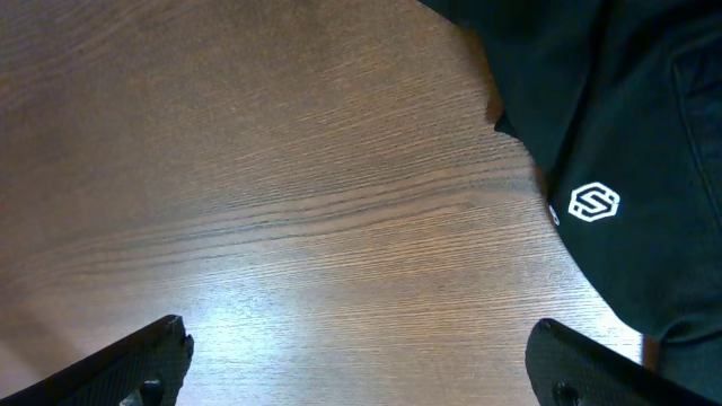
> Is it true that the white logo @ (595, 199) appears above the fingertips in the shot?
Yep.
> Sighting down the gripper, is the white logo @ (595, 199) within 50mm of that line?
nope
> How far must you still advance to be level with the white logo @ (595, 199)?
Close to 101mm.
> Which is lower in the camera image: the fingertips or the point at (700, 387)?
The point at (700, 387) is lower in the camera image.
